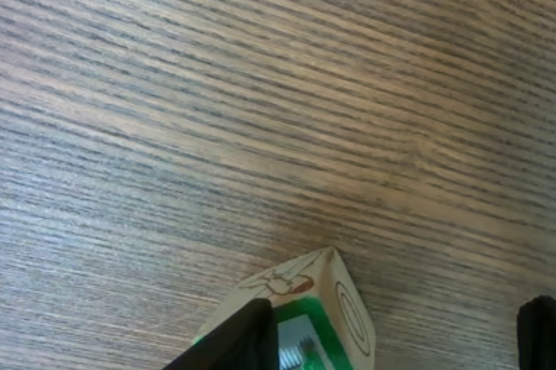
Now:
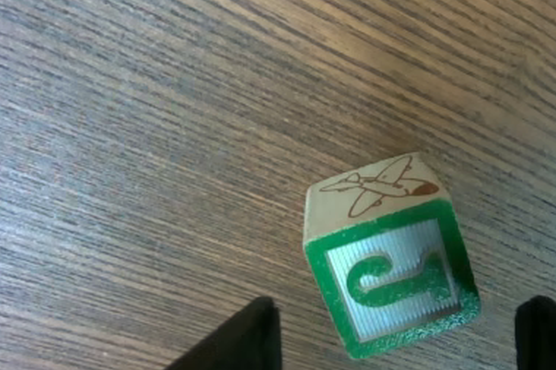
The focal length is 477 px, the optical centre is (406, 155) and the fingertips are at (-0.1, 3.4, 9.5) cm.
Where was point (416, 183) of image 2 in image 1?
[302, 280]
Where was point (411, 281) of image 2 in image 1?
out of view
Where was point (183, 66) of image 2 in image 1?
[101, 200]
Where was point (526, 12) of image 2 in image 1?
[406, 102]
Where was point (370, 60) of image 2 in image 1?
[265, 169]
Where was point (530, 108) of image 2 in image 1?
[431, 187]
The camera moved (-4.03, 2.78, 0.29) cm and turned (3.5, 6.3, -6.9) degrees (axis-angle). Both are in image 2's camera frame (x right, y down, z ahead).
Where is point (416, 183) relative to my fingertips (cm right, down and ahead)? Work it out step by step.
Same point in image 1: (302, 280)
Lens distortion: small
Corrected for the turn = (302, 280) rotated by (-3.5, -6.3, 6.9) degrees = (226, 299)
Parallax in x = 226 - 416 = -190 px
Pixels from centre = 226 - 406 = -180 px
Depth = (focal length · move right - pixels from centre · move ahead) / parallax = (477 · (-4.03) - (-180) · 0.29) / (-190) = (-1922.31 - (-52.2)) / (-190) = -1870.11 / (-190) = 9.8 cm
Right of the camera = (x - centre x) · depth / focal length = (416 - 406) · 9.8 / 477 = 0.2 cm
Down from the camera = (y - centre y) · depth / focal length = (183 - 155) · 9.8 / 477 = 0.6 cm
Offset = (right, down, depth) - fingertips = (0.2, 0.6, 9.8) - (-0.1, 3.4, 9.5) = (0.3, -2.8, 0.3) cm
Between the fingers? no
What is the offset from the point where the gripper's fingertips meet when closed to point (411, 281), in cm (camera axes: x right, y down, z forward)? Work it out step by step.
Same point in image 1: out of view, so can't triangulate
Estimated depth ≈ 9.3 cm
Right of the camera = (x - centre x) · depth / focal length = (411 - 406) · 9.3 / 477 = 0.1 cm
Down from the camera = (y - centre y) · depth / focal length = (281 - 155) · 9.3 / 477 = 2.5 cm
Offset = (right, down, depth) - fingertips = (0.1, 2.5, 9.3) - (-0.1, 3.4, 9.5) = (0.2, -0.9, -0.2) cm
Between the fingers? yes
